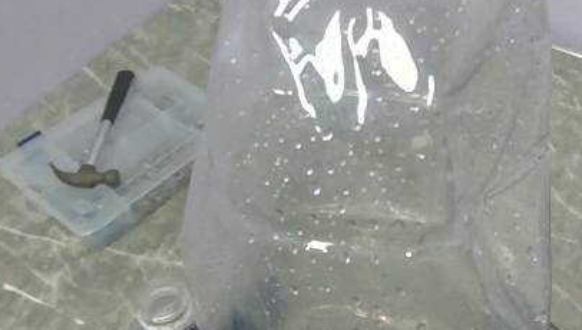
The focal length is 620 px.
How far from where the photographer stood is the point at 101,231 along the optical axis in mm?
618

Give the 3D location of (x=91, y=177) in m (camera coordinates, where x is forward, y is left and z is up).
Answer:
(0.621, 0.181, -0.013)

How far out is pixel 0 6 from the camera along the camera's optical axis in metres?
0.730

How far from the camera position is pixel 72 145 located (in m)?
0.677

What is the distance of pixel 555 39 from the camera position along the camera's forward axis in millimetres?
855

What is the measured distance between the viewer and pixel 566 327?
1.700 feet

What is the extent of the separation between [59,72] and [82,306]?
0.337 metres

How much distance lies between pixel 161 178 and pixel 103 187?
5.3 cm

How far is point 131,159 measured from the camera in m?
0.662

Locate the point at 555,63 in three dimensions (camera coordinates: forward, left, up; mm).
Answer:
(782, -347, 136)

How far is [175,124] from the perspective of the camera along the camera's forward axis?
2.287ft

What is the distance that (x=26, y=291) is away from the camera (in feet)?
1.997

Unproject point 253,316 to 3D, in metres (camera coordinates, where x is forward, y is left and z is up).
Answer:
(0.089, 0.005, -0.022)

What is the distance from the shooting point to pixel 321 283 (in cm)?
8.8

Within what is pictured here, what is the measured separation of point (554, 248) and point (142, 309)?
0.395 metres
